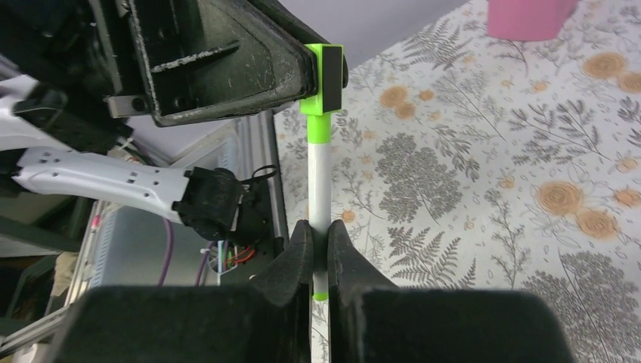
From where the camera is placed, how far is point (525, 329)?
32 millimetres

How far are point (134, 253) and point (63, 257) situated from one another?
177.6 centimetres

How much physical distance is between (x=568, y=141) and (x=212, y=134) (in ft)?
2.17

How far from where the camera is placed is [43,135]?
0.27 m

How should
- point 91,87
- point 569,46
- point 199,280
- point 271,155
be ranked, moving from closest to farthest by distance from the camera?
point 91,87
point 569,46
point 199,280
point 271,155

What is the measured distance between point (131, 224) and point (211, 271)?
1.079 ft

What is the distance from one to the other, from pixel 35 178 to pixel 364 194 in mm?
415

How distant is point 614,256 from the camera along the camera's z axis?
30.1 centimetres

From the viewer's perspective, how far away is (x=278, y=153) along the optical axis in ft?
2.00

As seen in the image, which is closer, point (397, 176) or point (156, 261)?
point (397, 176)

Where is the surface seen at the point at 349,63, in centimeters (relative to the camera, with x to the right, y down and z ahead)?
(5.3, -25.0, 66.9)

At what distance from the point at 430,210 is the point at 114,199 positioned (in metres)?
0.41

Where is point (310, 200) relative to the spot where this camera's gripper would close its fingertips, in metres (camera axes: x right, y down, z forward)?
(-0.005, -0.012, -0.015)

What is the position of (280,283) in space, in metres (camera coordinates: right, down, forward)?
(-0.010, 0.023, 0.076)

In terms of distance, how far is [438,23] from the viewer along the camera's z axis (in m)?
0.56

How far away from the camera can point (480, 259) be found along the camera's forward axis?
0.35m

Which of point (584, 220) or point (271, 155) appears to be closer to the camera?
point (584, 220)

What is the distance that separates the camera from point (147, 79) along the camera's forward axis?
14.5 cm

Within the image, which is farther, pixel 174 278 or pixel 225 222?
pixel 174 278

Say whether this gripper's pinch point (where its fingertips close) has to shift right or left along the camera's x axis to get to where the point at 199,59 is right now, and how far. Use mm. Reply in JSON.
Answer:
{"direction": "left", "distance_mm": 50}

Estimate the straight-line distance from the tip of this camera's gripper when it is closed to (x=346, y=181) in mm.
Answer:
351

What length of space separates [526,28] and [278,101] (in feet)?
1.56

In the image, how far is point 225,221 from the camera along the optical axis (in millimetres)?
424

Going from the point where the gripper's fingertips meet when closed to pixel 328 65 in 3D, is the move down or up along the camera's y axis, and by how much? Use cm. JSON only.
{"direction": "up", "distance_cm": 5.9}

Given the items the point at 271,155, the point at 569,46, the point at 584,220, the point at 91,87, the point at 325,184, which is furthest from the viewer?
the point at 271,155

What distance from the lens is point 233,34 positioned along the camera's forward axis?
0.406 feet

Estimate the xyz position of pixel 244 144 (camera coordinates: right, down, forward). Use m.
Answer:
(-0.161, -0.082, 0.668)
